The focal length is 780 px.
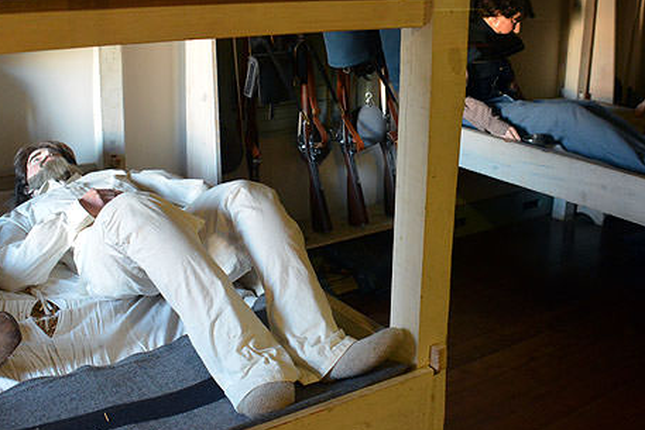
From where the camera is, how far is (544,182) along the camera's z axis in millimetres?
3089

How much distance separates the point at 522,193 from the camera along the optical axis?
11.8 feet

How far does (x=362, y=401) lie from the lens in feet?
4.04

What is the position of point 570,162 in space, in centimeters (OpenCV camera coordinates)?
(94, -20, 297)

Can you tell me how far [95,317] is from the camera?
1750mm

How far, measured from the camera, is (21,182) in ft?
5.76

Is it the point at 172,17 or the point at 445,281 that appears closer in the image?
the point at 172,17

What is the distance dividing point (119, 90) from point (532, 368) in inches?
62.8

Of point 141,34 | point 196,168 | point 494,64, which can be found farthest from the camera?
point 494,64

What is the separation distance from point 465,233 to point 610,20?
127cm

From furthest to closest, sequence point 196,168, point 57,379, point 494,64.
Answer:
point 494,64 > point 196,168 > point 57,379

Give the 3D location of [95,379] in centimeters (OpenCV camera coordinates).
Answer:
(-44, 32, 153)

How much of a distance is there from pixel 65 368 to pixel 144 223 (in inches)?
13.4

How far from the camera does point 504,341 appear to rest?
9.11ft

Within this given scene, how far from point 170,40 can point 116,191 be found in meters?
1.08

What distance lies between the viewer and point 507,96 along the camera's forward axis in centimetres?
326

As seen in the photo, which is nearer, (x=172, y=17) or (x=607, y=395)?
(x=172, y=17)

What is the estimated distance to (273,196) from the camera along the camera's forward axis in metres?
1.87

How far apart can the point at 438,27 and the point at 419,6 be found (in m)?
0.04

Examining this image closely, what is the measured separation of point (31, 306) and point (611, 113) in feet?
7.95

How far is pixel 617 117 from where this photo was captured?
3.16 meters

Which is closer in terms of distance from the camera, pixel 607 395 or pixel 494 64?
pixel 607 395

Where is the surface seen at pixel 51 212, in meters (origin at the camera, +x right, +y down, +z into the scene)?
(-0.65, -0.01, 1.85)
